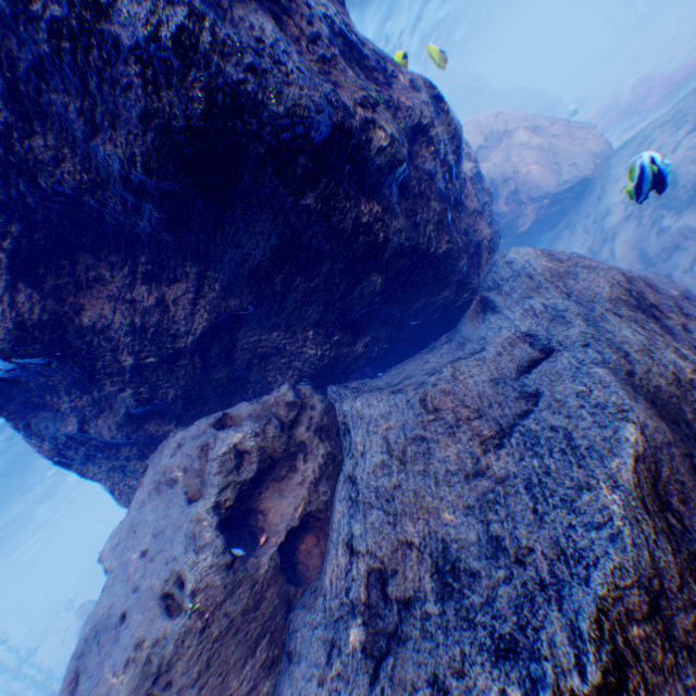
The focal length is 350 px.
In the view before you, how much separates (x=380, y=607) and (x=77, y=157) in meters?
4.07

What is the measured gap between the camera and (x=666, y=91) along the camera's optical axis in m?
15.2

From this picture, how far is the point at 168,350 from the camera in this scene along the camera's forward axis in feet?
12.5

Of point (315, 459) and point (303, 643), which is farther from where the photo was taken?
point (315, 459)

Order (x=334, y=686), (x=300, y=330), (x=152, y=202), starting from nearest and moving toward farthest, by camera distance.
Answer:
(x=334, y=686), (x=152, y=202), (x=300, y=330)

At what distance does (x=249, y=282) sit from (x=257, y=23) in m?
2.07

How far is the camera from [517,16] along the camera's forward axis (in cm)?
5484

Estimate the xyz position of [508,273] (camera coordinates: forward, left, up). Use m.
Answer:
(4.52, -2.08, 0.97)

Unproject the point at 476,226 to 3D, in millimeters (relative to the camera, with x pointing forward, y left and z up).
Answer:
(5320, -1970, 1854)

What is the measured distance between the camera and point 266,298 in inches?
156

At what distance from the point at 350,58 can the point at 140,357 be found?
368 centimetres

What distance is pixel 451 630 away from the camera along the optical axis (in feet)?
6.84

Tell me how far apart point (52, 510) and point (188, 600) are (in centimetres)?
4663

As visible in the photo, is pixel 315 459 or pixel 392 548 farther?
pixel 315 459

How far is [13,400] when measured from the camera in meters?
3.94

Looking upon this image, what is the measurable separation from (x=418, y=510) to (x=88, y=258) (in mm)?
3690

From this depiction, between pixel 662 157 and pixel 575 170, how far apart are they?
3013 millimetres

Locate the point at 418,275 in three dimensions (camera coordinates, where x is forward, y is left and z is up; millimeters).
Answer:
(4457, -898, 926)

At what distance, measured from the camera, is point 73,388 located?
12.0ft

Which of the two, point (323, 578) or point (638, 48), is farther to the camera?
point (638, 48)

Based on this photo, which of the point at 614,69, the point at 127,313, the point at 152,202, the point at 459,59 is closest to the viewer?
the point at 152,202

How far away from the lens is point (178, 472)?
12.4 feet

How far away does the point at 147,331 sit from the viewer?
362 centimetres
